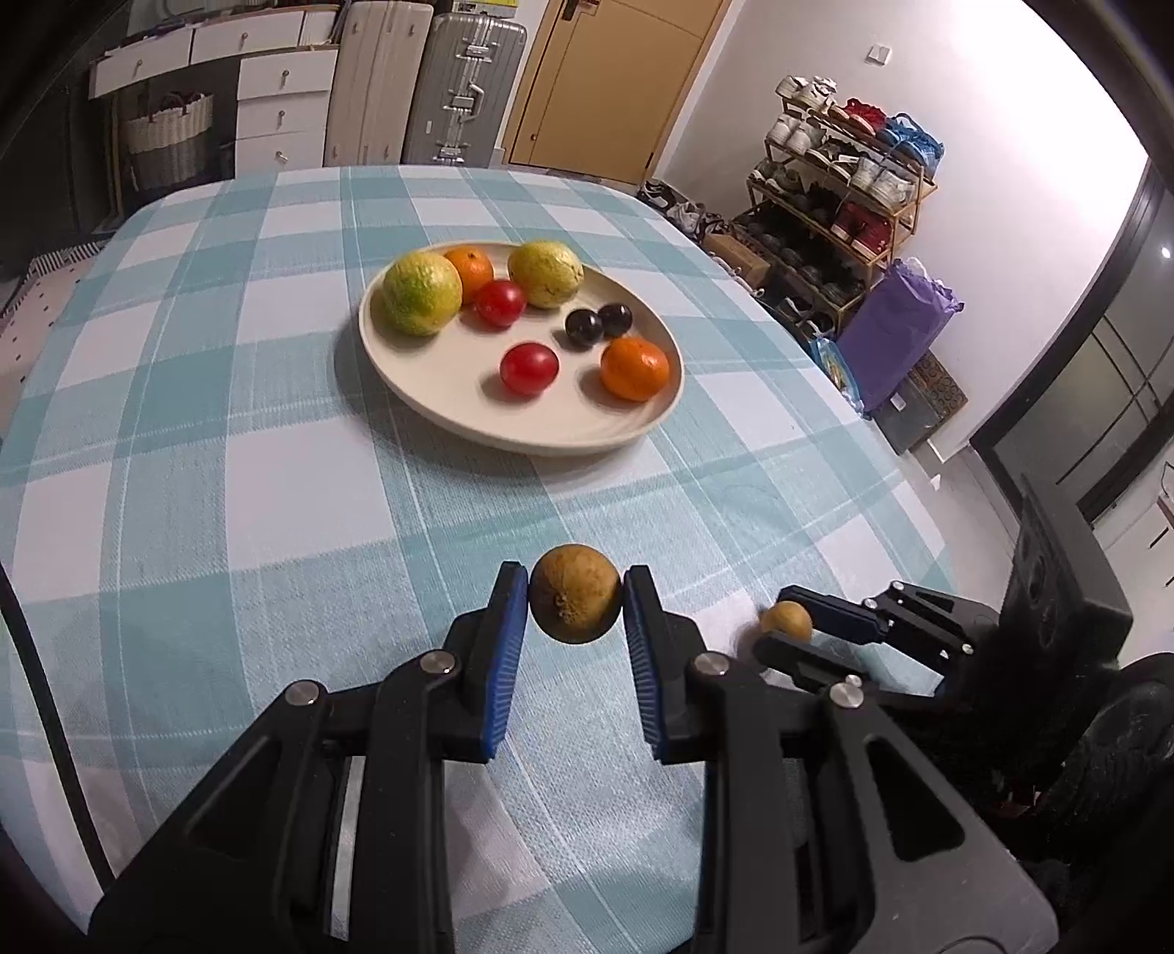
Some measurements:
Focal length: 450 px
(1) Determine the physical width of the tomato near (527, 369). Report lengths in m. Reply in plain English.
Solution: Probably around 0.031 meters.
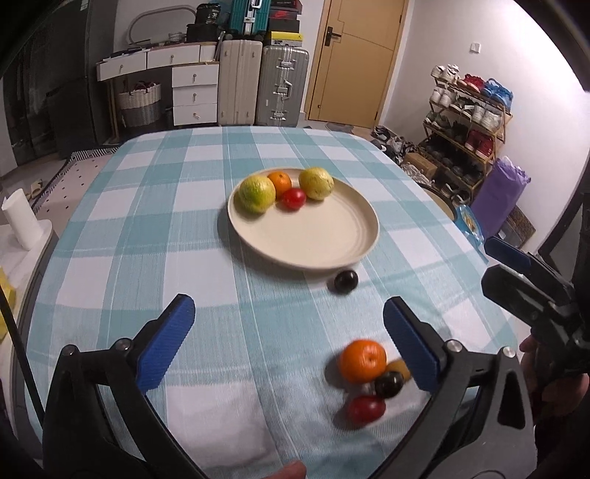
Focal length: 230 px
(2) Determine the physical width of the pale yellow fruit near (316, 182). Report lengths in m. Reply in plain English.
Solution: Probably around 0.049 meters.
